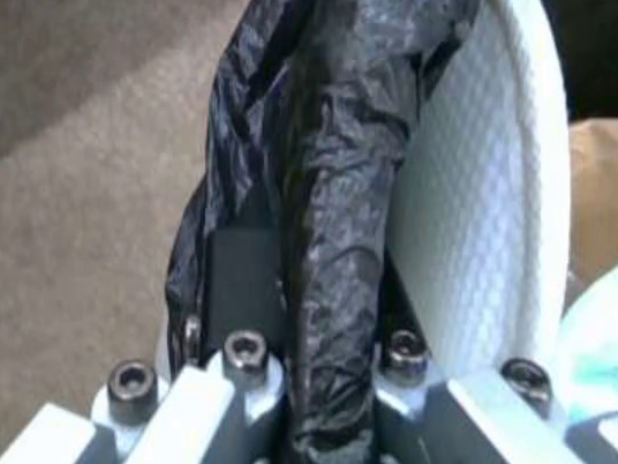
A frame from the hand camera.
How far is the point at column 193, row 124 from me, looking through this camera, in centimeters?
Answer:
58.6 cm
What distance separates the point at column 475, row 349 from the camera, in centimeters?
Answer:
13.6 cm
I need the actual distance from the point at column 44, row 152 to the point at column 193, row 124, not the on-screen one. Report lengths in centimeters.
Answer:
15.4 cm
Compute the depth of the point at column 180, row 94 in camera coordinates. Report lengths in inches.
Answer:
23.3 in
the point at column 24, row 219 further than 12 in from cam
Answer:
yes
